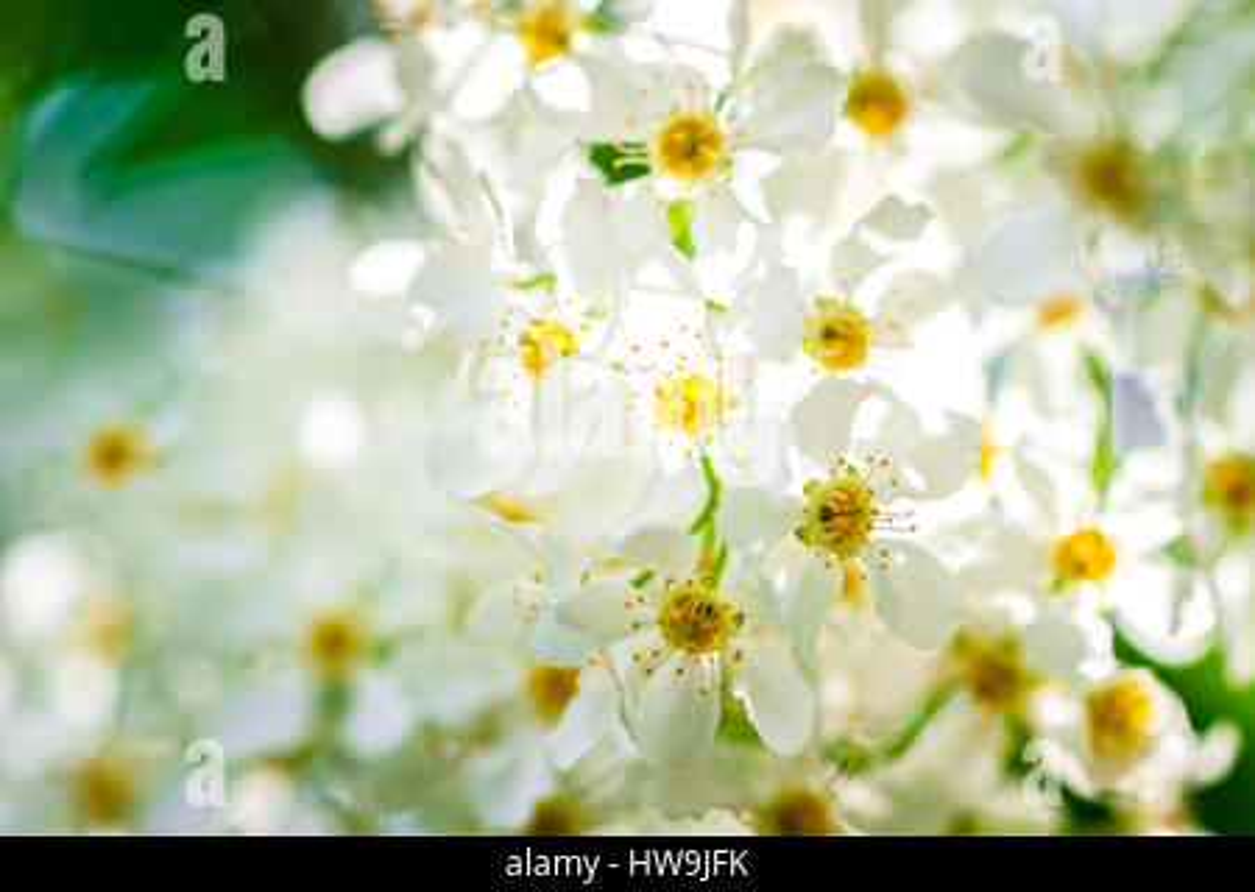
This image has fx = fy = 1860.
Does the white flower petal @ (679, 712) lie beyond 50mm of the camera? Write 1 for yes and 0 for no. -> 1
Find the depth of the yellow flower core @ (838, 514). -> Somewhere near 92mm.
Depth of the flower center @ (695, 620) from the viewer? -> Looks like 93mm.
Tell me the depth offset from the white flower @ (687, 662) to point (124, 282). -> By about 29mm.
